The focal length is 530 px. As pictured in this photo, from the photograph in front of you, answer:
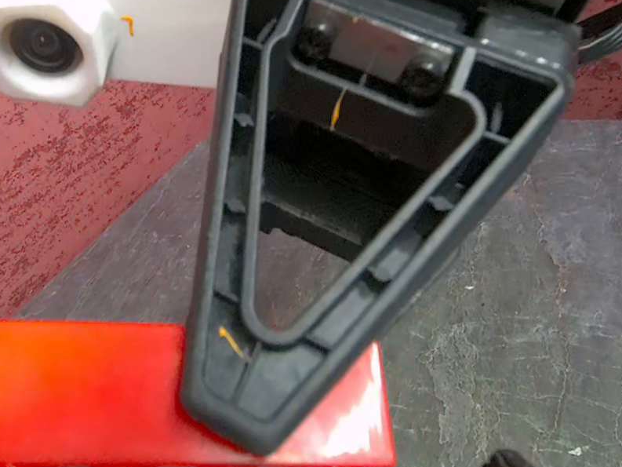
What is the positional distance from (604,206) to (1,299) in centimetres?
59.6

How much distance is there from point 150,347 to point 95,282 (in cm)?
53.5

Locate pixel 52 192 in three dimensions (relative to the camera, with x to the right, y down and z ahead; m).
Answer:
(-0.303, -0.044, 0.573)

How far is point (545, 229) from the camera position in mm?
502

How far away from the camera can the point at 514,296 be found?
451mm

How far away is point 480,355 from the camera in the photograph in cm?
41.4

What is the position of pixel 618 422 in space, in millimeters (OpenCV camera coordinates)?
(177, 102, 363)

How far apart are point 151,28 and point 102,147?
539 millimetres

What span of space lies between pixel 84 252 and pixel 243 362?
600mm

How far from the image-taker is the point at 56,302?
21.63 inches

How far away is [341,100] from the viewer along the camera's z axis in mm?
105

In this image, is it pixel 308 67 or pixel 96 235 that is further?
pixel 96 235

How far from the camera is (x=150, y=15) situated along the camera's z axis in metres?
0.13

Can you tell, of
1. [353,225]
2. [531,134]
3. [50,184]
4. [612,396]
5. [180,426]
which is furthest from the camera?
[50,184]

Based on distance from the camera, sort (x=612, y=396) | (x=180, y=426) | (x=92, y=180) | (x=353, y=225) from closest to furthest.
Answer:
(x=180, y=426)
(x=353, y=225)
(x=612, y=396)
(x=92, y=180)

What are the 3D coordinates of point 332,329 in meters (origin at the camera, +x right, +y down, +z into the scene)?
(0.002, 0.013, 0.083)

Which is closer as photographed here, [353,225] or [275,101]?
[275,101]

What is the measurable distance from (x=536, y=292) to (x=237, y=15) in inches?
15.93

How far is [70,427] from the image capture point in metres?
0.07

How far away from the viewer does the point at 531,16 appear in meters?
0.11

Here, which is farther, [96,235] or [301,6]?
[96,235]

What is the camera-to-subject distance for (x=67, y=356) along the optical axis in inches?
2.98
